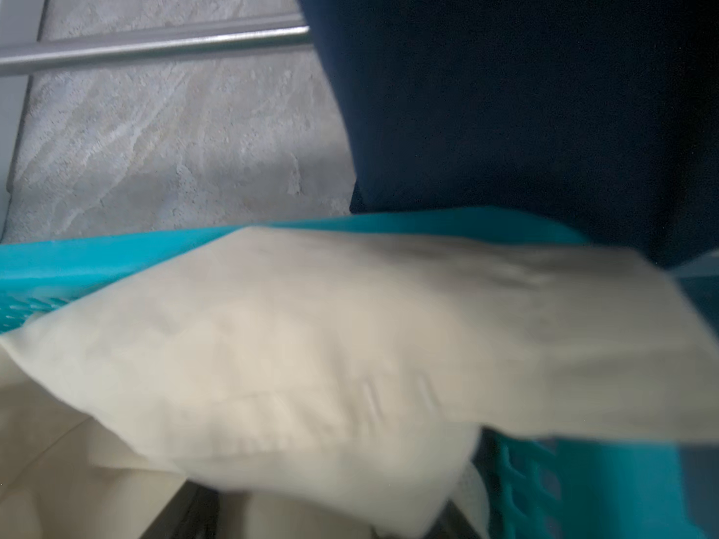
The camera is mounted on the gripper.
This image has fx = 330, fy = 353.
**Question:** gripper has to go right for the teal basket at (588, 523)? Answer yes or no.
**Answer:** Yes.

